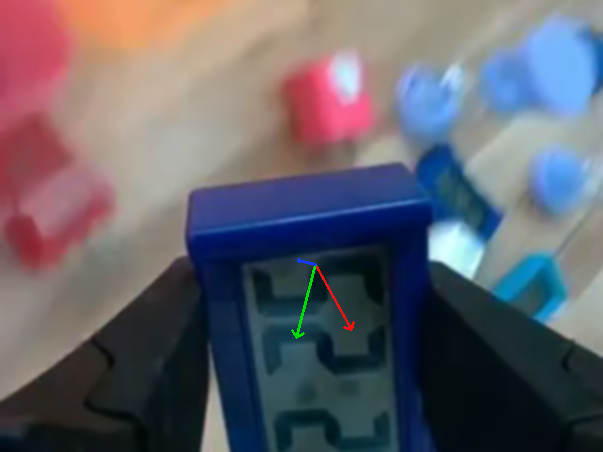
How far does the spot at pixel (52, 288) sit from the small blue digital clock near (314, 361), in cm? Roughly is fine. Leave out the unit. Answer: 21
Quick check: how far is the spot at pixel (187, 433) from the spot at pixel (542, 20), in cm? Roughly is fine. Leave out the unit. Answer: 44
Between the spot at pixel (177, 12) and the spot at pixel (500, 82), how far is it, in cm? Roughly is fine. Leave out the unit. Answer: 16
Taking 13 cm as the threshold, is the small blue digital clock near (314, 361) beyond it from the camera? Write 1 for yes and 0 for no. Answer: 0
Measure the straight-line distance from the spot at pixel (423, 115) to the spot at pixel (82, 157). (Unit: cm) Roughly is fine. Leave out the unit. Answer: 20
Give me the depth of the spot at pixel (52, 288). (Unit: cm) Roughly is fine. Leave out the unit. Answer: 28
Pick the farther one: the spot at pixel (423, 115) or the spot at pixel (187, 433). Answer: spot at pixel (423, 115)
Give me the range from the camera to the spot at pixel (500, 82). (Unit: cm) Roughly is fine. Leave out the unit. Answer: 32
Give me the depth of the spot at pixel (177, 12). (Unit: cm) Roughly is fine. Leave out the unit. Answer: 31
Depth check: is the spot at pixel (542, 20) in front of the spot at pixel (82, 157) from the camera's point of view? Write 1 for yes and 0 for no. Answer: 0
